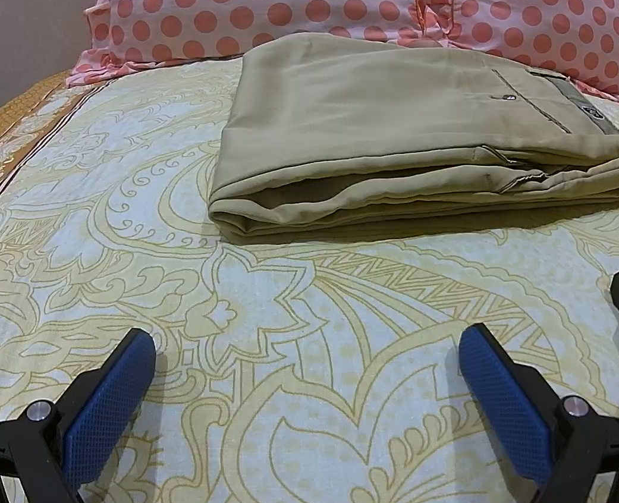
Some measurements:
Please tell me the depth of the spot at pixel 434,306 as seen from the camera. 5.1 inches
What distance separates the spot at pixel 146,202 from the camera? 6.9 inches
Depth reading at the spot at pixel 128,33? 14.3 inches
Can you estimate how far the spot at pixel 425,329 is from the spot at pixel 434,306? 0.4 inches
